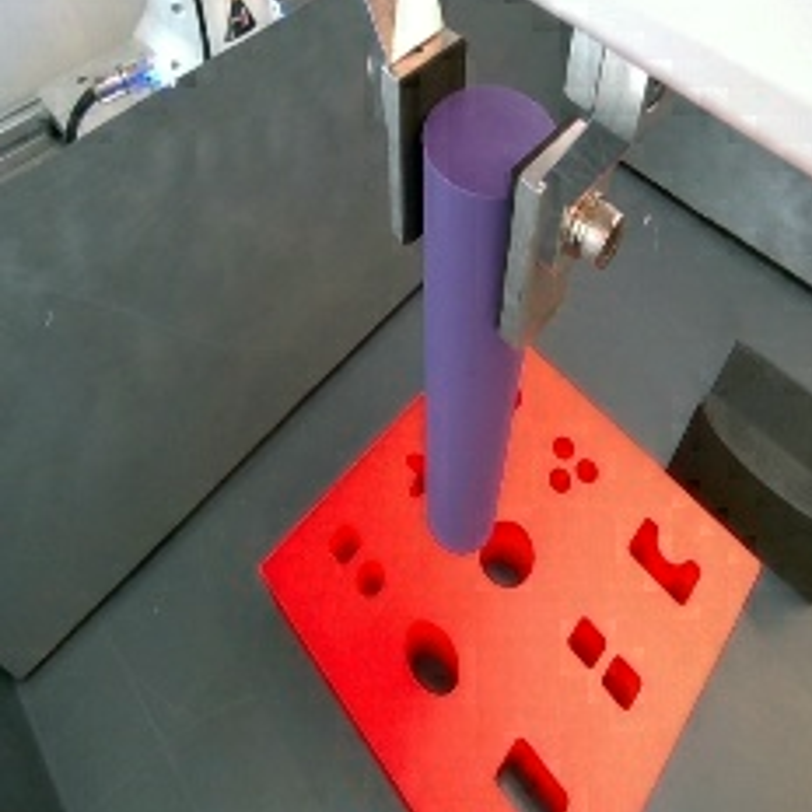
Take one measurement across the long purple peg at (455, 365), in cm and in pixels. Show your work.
Actual size ≈ 15.5 cm
Endpoints: (432, 530), (495, 87)
Size in pixels = √((495 − 432)² + (530 − 87)²) = 447 px
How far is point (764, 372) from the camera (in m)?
0.448
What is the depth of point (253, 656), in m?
0.375
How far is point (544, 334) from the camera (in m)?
0.507
